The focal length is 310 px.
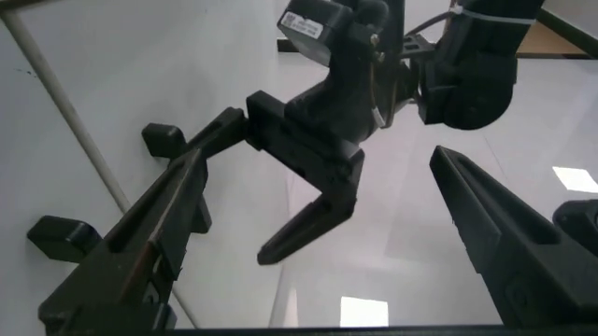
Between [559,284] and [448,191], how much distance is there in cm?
5.0

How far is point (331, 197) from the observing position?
0.20m

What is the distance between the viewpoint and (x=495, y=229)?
8.2 centimetres

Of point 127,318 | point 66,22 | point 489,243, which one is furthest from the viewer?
point 66,22

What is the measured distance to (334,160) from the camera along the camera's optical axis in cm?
18.6

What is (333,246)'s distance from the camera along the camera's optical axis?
822 millimetres

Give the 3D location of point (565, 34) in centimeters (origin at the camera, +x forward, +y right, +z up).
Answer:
(158.0, 140.8, 72.4)

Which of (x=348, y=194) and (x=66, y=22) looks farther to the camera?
(x=348, y=194)

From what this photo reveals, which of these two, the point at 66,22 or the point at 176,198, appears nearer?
the point at 176,198

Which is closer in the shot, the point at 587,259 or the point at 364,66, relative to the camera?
the point at 587,259

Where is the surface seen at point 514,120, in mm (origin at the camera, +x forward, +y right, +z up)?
(1159, 834, 196)

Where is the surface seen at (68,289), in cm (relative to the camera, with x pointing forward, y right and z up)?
(6.6, -5.1, -2.6)

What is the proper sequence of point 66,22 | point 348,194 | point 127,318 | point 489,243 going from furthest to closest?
point 348,194 > point 66,22 > point 489,243 > point 127,318

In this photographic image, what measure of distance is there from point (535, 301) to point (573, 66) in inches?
75.61

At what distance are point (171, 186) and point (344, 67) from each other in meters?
0.12

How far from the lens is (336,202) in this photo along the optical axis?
19.6 centimetres

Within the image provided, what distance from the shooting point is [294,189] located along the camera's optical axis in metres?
0.68

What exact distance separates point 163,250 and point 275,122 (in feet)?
0.47

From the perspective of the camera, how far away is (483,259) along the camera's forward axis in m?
0.09

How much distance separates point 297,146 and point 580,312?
0.533 ft

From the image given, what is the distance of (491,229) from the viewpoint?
84 millimetres

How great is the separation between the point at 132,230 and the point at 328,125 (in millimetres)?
140

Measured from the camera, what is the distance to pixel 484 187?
9.8cm
